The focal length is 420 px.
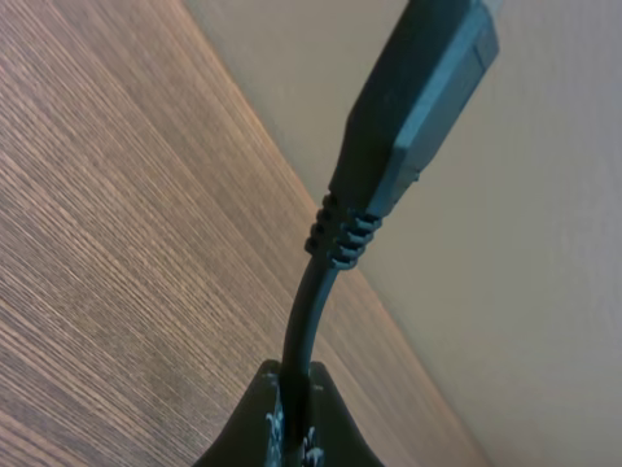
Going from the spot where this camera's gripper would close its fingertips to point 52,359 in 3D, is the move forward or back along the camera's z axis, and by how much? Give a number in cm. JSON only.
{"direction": "forward", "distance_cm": 4.4}

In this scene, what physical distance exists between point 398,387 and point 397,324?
61 mm

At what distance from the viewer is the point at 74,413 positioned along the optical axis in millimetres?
139

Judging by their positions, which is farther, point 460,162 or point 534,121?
point 460,162

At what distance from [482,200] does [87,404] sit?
0.910 ft

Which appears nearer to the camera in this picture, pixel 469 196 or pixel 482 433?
pixel 469 196

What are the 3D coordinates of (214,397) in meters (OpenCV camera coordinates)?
(-0.045, 0.076, 0.193)

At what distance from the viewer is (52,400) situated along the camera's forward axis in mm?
135

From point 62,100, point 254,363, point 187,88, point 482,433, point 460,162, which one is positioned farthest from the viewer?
point 482,433

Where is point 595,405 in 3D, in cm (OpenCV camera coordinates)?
(27.3, 16.5, 40.9)

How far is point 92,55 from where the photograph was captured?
197mm

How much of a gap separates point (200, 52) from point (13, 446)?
0.238 m

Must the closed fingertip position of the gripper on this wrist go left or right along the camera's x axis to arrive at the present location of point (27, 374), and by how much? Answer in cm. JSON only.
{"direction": "left", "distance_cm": 8.7}

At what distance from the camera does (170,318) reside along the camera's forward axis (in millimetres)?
187

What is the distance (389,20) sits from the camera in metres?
0.258

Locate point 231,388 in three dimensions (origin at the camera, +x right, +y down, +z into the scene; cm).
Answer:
(-3.9, 7.6, 20.3)

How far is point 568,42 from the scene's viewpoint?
0.242 metres

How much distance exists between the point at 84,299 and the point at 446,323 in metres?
0.321

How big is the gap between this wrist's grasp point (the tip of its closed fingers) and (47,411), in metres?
0.093

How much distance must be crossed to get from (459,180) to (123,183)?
22.6 centimetres

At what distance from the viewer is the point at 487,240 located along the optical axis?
1.084ft

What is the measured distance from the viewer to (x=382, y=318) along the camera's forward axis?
380 millimetres

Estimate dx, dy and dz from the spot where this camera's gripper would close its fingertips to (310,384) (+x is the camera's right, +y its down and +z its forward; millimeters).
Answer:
(4, -5, -16)

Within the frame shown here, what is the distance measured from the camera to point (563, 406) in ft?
1.379

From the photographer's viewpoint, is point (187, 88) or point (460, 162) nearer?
point (187, 88)

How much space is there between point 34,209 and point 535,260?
0.331 m

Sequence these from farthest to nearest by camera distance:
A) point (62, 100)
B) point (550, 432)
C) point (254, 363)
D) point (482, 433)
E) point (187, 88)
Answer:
1. point (482, 433)
2. point (550, 432)
3. point (187, 88)
4. point (254, 363)
5. point (62, 100)
